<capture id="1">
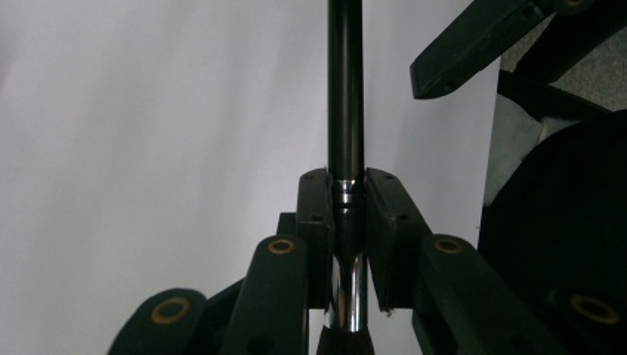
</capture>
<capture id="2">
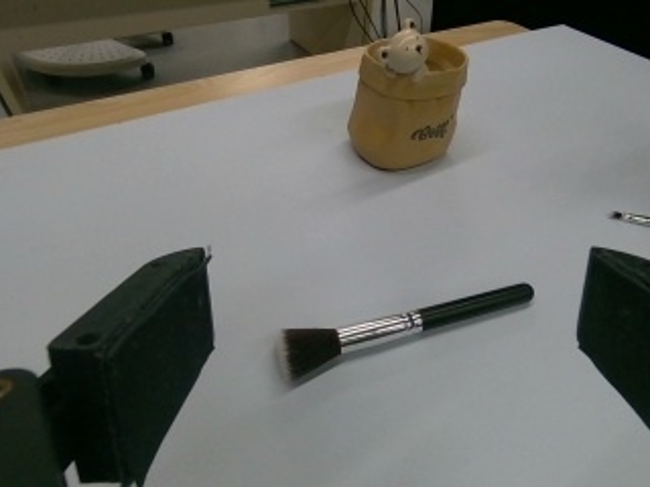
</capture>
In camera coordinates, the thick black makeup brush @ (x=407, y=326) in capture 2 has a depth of 23 cm.
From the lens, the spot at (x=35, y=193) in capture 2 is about 31 cm away.
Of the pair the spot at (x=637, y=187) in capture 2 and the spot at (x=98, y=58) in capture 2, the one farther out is the spot at (x=98, y=58) in capture 2.
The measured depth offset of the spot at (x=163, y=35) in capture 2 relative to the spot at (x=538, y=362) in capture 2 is 181 cm.
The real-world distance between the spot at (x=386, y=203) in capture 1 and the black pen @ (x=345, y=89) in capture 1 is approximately 3 cm.
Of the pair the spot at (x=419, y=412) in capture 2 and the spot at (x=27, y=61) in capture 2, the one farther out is the spot at (x=27, y=61) in capture 2.
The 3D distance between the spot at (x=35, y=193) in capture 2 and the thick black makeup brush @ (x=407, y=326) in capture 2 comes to 27 cm.
